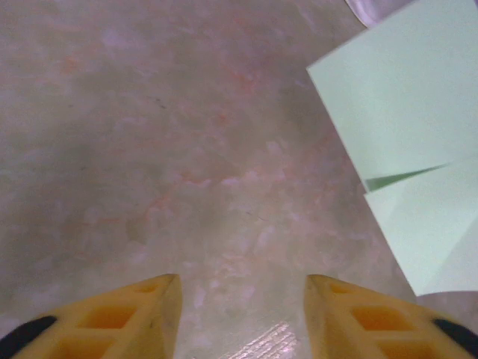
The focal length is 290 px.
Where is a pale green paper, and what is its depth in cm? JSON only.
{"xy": [426, 213], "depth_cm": 19.8}
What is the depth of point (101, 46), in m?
0.232
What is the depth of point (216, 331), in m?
0.210
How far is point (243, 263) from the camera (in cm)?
23.3
